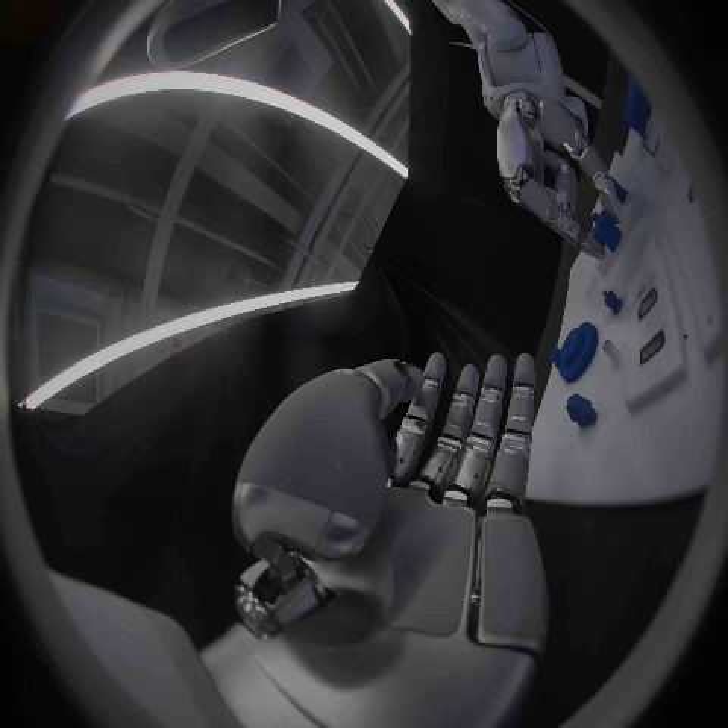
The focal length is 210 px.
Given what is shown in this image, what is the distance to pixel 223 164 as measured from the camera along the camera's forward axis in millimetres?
1169
